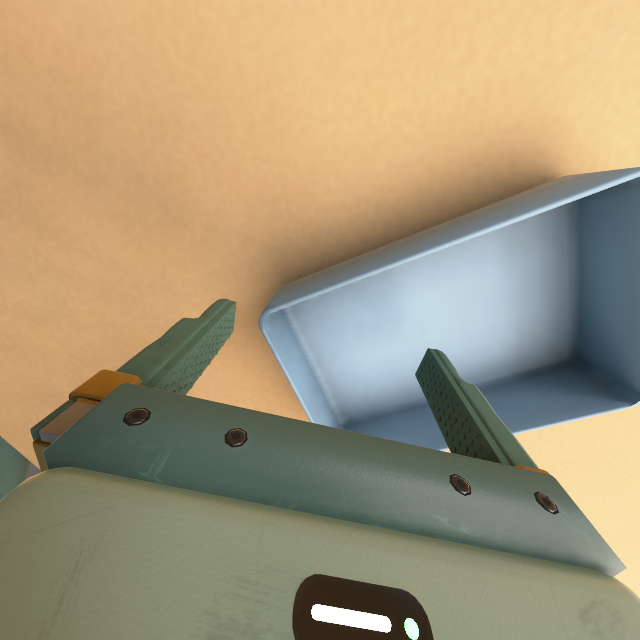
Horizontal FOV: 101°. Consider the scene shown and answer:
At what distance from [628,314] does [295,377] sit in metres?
0.196

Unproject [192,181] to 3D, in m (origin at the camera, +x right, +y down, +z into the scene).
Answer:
(-0.082, -0.090, 0.169)

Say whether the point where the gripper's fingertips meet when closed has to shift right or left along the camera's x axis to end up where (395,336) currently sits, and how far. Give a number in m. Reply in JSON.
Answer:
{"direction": "right", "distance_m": 0.052}

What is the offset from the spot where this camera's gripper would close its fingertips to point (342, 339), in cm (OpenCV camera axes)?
(1.2, 0.4, 5.0)

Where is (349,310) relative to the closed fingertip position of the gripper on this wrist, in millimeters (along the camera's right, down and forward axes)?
(16, -18, 40)

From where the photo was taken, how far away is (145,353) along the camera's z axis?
90 mm

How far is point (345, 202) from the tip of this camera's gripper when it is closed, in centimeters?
9.0

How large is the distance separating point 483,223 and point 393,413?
160 mm

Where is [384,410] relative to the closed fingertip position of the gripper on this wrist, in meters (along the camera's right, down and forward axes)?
(0.050, 0.067, 0.076)

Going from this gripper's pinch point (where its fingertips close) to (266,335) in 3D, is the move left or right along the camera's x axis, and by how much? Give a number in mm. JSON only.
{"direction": "left", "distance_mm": 37}

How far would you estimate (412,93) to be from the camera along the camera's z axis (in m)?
0.146

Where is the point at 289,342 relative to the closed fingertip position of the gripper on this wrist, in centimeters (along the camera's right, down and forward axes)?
(-2.7, 0.4, 3.0)

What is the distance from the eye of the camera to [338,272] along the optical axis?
156mm

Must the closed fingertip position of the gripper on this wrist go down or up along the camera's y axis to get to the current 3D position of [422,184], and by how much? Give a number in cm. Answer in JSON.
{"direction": "up", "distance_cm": 9.7}

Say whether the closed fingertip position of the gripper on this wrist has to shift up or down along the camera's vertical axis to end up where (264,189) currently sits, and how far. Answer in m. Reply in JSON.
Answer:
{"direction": "up", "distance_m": 0.096}

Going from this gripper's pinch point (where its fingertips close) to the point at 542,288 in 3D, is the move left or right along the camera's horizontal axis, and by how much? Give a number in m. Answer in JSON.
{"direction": "right", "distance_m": 0.147}

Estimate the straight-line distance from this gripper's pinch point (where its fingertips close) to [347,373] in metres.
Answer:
0.073

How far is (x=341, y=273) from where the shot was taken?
0.151 m

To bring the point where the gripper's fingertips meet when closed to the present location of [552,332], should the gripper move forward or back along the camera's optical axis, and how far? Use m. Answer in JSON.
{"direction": "forward", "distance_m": 0.041}

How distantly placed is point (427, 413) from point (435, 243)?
0.142 metres
